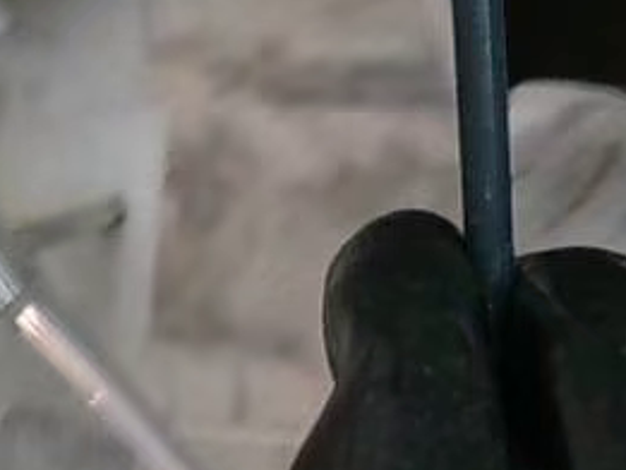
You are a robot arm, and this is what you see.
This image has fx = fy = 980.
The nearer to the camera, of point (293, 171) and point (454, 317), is point (454, 317).
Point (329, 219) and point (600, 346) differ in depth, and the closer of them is point (600, 346).
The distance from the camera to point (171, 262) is ninety-eight centimetres.
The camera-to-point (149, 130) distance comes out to one hundred seven centimetres.
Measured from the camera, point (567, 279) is eight centimetres away.
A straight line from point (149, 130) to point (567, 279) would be one hundred one centimetres long.
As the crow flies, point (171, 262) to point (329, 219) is sixteen centimetres.
